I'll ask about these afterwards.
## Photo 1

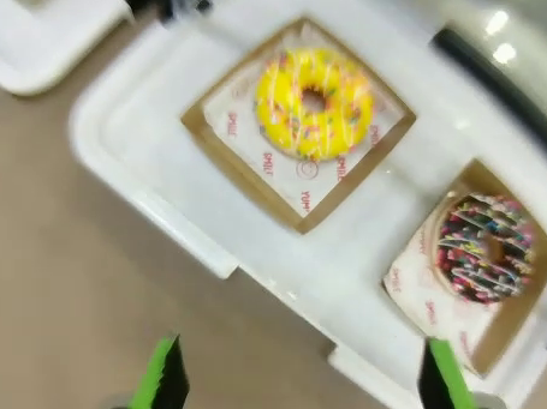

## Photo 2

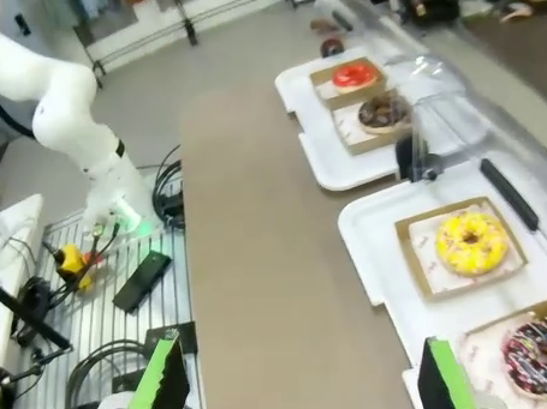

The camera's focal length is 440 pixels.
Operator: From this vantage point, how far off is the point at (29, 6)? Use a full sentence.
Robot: The point at (29, 6) sits 313.8 cm from the camera.
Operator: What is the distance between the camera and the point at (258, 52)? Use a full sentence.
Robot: The point at (258, 52) sits 324.0 cm from the camera.
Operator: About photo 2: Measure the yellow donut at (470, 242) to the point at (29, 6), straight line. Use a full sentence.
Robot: As the crow flies, the yellow donut at (470, 242) to the point at (29, 6) is 397.7 cm.
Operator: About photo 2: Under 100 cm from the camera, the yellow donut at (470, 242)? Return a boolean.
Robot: True
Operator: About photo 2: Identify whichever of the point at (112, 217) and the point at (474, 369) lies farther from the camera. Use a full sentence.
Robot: Between the point at (112, 217) and the point at (474, 369), the object deeper in the scene is the point at (112, 217).
